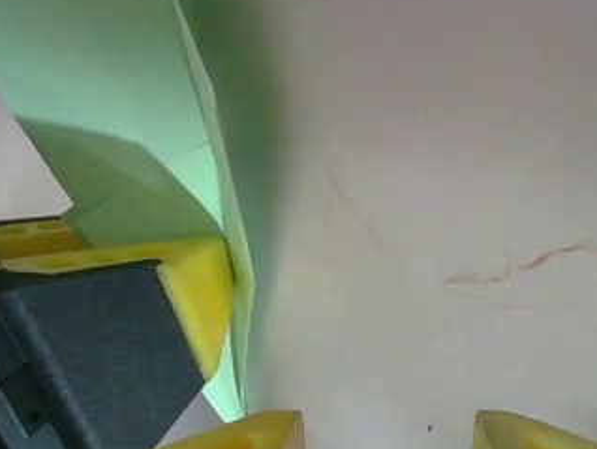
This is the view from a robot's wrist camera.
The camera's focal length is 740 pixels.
Between the spot at pixel (359, 4) and the spot at pixel (286, 83), the greater distance from the camera belongs to the spot at pixel (286, 83).
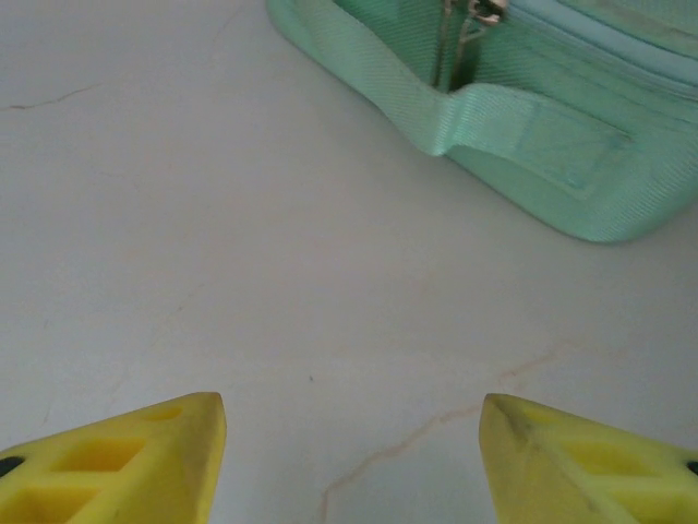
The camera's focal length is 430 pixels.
Between the spot at pixel (239, 155) and the spot at pixel (545, 200), the greater distance from the camera belongs to the spot at pixel (239, 155).
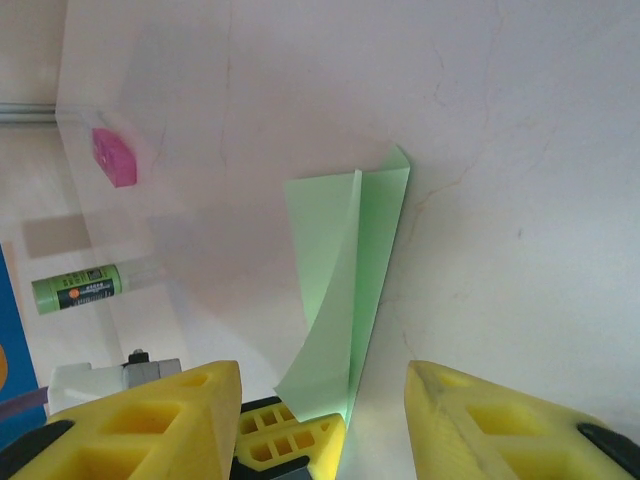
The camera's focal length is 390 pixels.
Between the spot at pixel (167, 18) and the spot at pixel (15, 194), the greater distance from the camera belongs to the spot at pixel (15, 194).
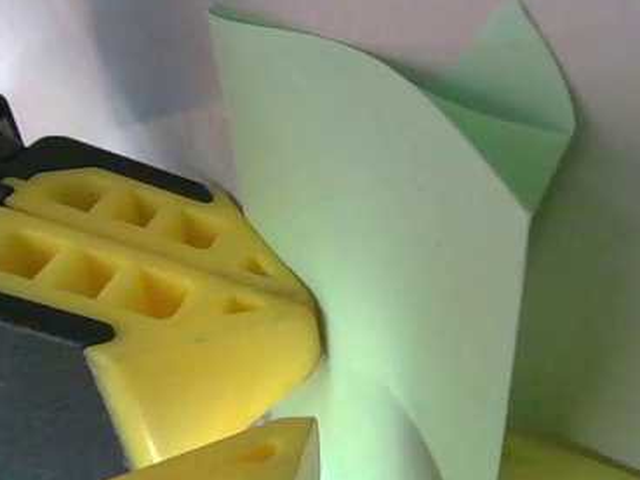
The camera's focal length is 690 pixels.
Between the spot at pixel (77, 60) and the spot at pixel (143, 200), the greater distance from the camera belongs to the spot at pixel (77, 60).
